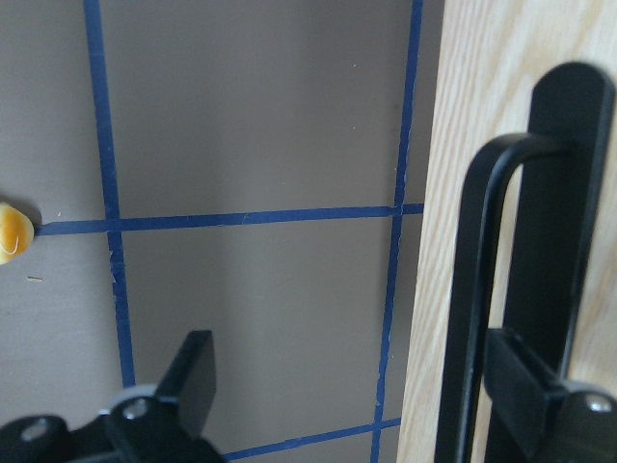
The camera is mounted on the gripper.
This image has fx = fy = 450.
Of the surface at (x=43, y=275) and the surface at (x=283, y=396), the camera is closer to the surface at (x=43, y=275).
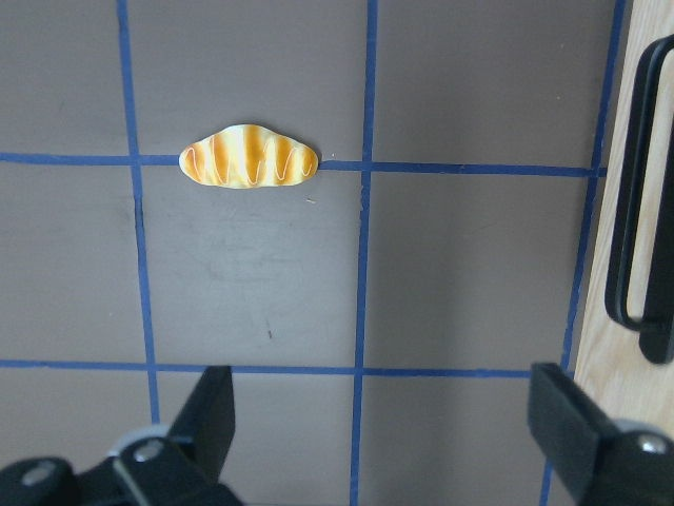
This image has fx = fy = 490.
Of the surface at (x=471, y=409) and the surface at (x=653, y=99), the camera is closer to the surface at (x=653, y=99).
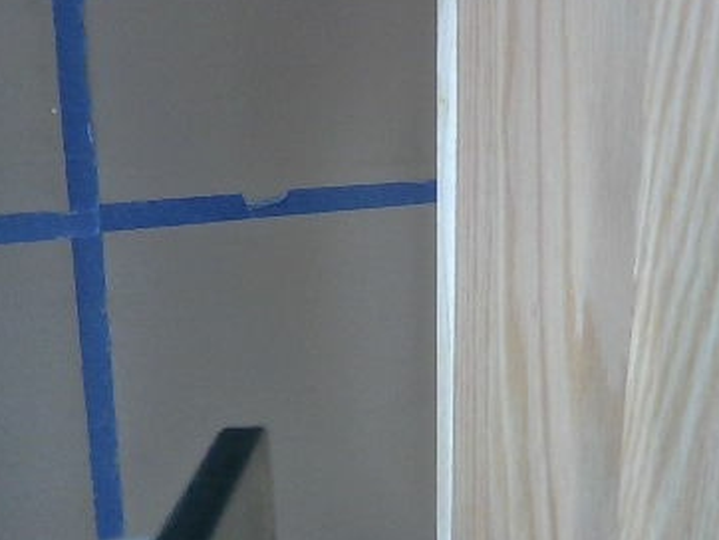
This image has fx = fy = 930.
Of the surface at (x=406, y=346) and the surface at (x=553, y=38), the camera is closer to the surface at (x=553, y=38).
